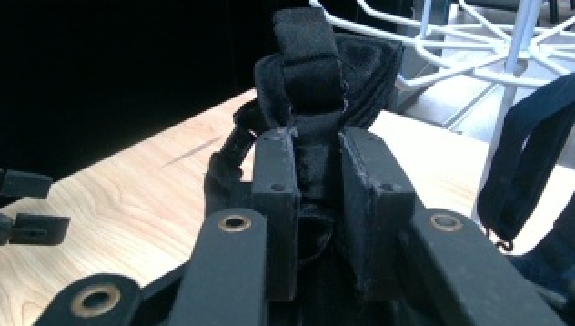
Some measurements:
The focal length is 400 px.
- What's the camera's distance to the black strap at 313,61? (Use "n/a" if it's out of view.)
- ~4.2 in
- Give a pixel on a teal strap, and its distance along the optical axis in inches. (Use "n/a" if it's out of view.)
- n/a
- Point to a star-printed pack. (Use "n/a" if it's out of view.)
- n/a
